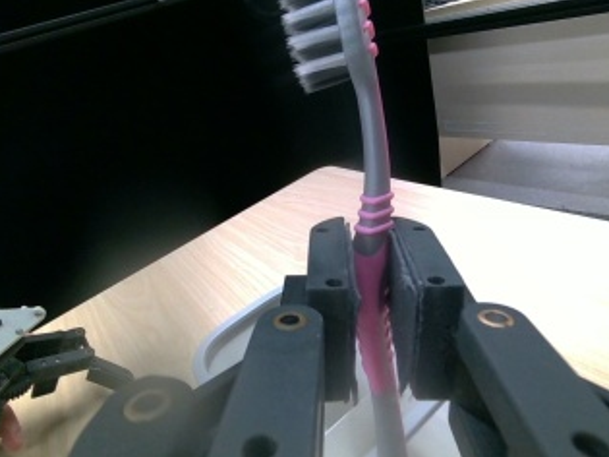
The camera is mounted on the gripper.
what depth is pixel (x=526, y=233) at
38.4 cm.

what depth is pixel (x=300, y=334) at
6.7 cm.

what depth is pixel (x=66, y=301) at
108.7 cm.

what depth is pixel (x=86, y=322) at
51.8 cm.

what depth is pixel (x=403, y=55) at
125.0 cm.

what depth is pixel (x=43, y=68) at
96.3 cm.

